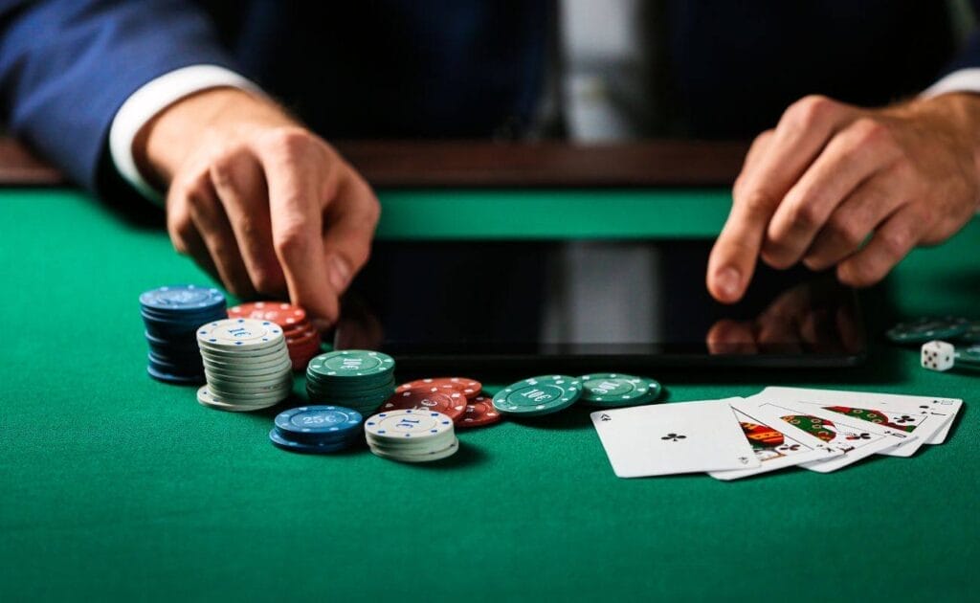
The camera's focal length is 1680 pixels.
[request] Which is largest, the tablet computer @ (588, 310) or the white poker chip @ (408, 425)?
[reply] the tablet computer
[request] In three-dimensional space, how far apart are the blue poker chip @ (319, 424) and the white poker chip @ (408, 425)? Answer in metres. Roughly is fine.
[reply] 0.04 m
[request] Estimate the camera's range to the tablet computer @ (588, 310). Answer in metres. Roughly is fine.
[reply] 0.84 m
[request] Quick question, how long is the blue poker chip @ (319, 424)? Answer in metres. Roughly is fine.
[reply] 0.04 m
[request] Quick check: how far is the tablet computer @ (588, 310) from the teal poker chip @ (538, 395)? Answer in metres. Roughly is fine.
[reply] 0.12 m
